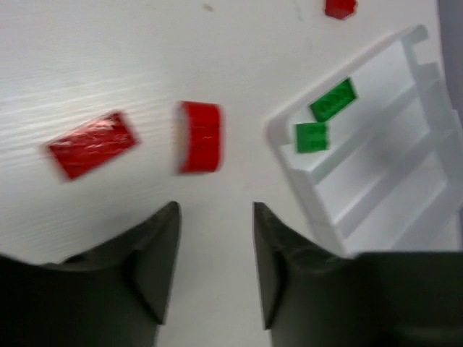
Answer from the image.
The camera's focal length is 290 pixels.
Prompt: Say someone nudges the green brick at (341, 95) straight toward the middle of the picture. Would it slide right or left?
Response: Left.

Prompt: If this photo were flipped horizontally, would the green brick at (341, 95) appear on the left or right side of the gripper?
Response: Left.

